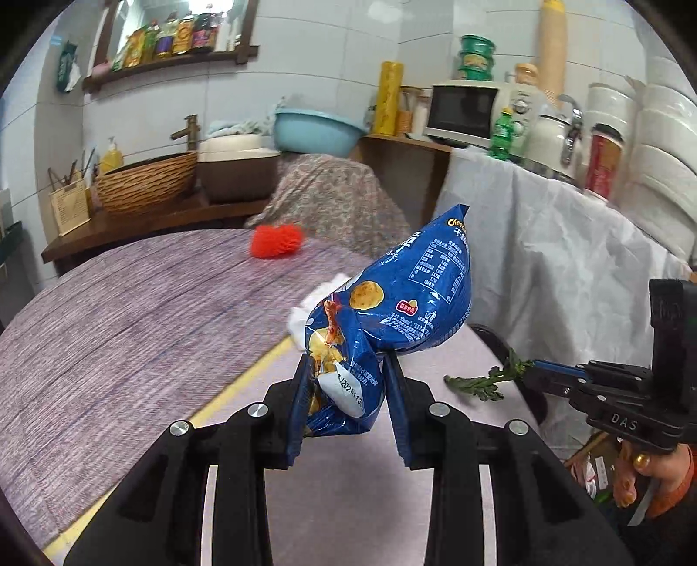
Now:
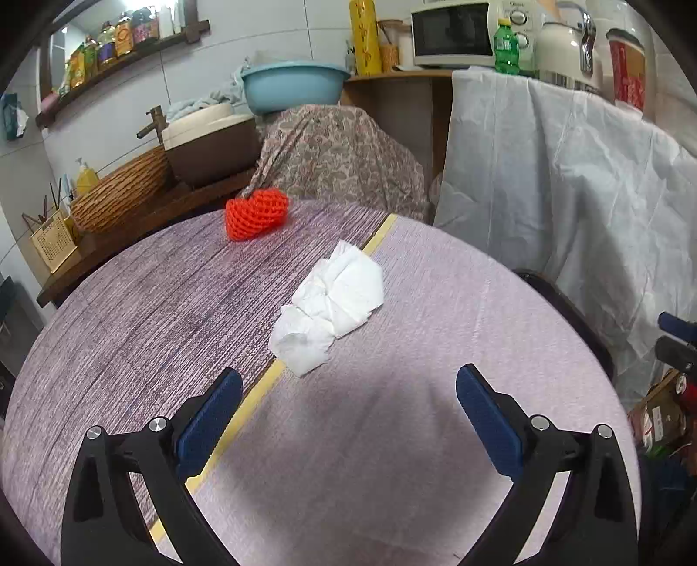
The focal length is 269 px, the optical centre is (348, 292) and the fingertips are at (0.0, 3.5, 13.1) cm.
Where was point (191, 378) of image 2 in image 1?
[218, 342]
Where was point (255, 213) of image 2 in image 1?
[277, 240]
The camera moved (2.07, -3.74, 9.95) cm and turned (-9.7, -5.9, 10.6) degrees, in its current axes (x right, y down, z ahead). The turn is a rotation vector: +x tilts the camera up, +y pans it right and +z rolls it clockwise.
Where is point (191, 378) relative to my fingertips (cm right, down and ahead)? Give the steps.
In image 1: (218, 342)
Lens distortion: too large to triangulate
Depth by eye ≈ 17.6 cm
Right of the camera ≈ -12.3 cm
Down from the camera ≈ 6.7 cm
From the fingertips = (right, down, depth) - fingertips = (-12.3, 6.7, 17.6) - (0.0, 3.5, 13.1) = (-12.3, 3.2, 4.5) cm
Would the fingertips close on that exact spot? no
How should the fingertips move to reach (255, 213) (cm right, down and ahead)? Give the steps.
In image 1: (277, 240)
Lens distortion: too large to triangulate
Depth by eye ≈ 27.7 cm
Right of the camera ≈ -10.5 cm
Down from the camera ≈ -8.9 cm
From the fingertips = (right, down, depth) - fingertips = (-10.5, -8.9, 27.7) - (0.0, 3.5, 13.1) = (-10.5, -12.4, 14.6) cm
Would the fingertips close on that exact spot? no
